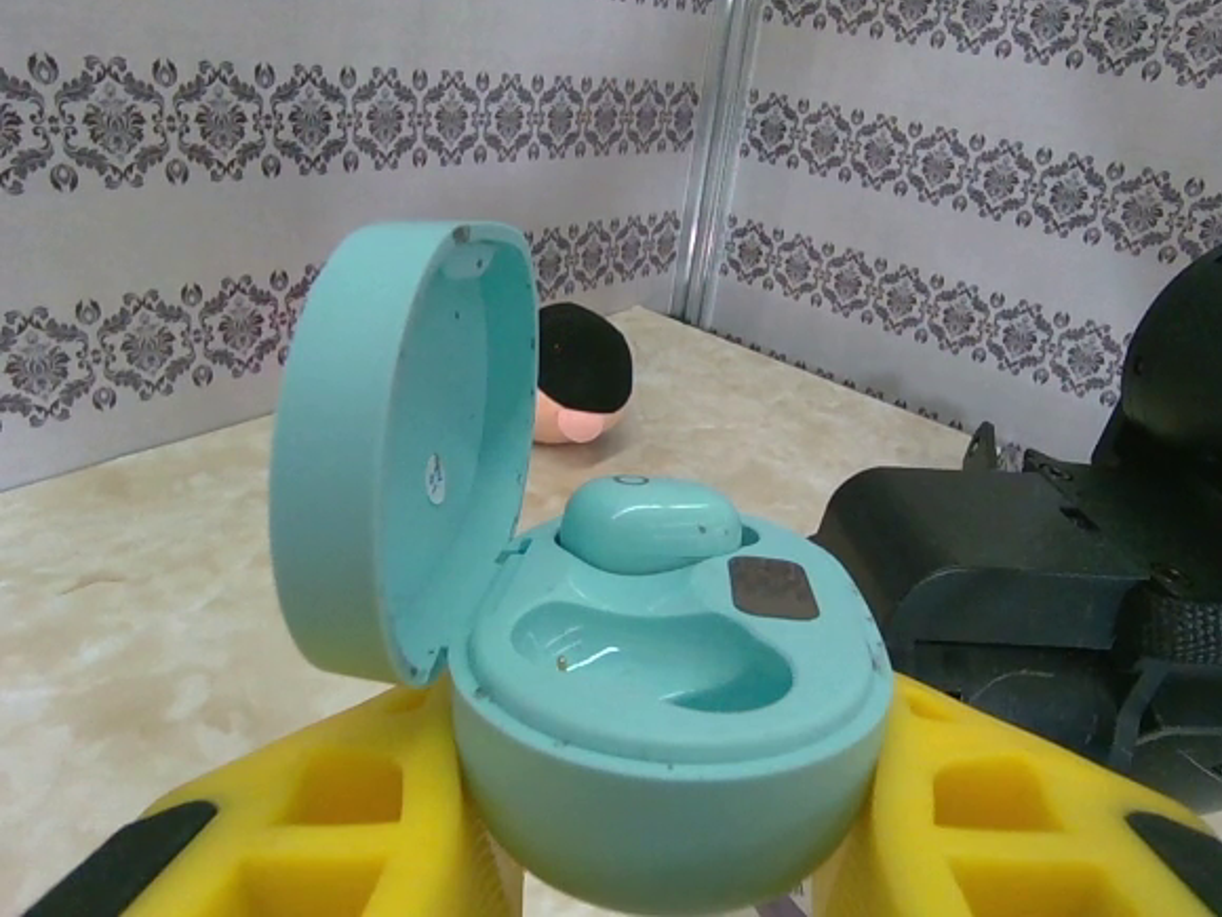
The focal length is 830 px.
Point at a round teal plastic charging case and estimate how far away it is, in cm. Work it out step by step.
Pixel: (671, 717)
Endpoints: (299, 328), (816, 862)
Size in pixels = √((816 - 299)² + (862 - 328)²) = 743 px
True size ≈ 5.7 cm
Depth = focal length × true size / size in pixels = 830 × 5.7 / 743 = 6.4 cm
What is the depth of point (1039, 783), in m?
0.066
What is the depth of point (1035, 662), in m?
0.161
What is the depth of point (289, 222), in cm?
56.2
